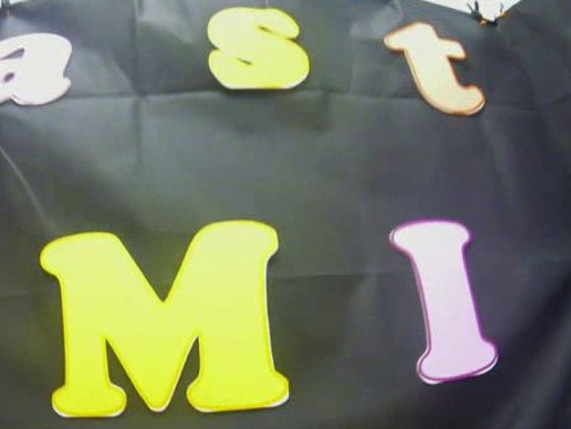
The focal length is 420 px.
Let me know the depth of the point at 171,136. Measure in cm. 60.9 centimetres
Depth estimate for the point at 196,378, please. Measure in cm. 48.2 centimetres
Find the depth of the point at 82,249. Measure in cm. 50.9 centimetres
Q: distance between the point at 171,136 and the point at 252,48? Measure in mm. 277 millimetres
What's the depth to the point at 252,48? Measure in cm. 72.5 centimetres
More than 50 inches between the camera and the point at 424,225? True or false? false
